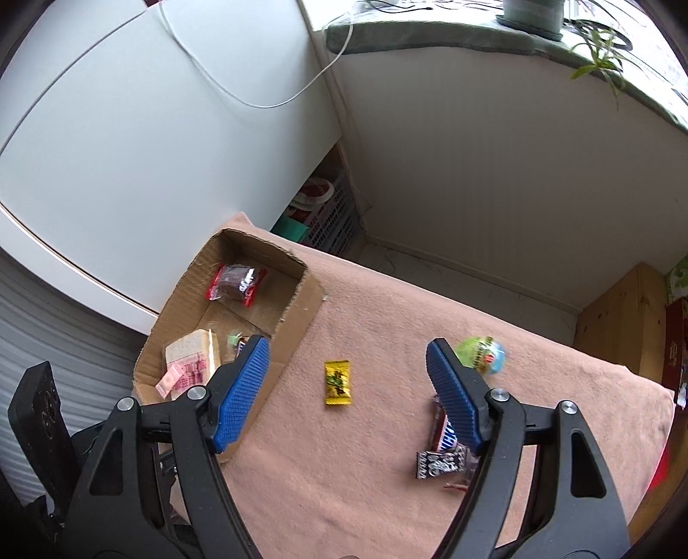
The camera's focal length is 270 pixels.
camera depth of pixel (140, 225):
0.299 m
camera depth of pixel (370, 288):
0.302 m
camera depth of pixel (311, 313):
0.290 m
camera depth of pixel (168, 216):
0.339 m
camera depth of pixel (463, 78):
0.363 m
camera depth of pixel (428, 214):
0.801 m
